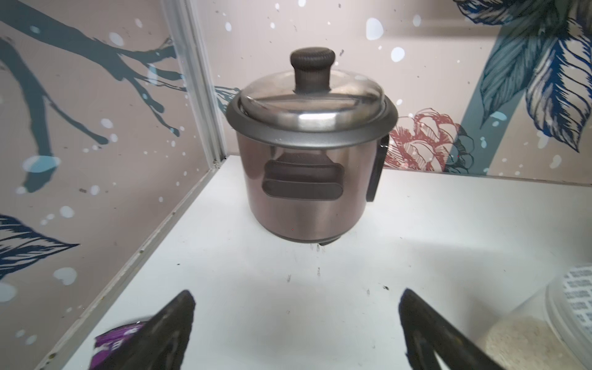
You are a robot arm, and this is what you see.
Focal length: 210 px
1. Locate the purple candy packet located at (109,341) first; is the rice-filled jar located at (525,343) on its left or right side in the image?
right
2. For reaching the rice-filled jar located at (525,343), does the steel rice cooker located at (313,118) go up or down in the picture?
down
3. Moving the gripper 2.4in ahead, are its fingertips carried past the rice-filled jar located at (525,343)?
yes
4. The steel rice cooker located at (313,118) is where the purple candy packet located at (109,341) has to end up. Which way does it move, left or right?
right
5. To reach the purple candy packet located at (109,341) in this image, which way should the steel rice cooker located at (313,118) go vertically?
down
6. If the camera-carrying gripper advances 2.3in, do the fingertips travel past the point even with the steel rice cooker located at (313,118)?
no
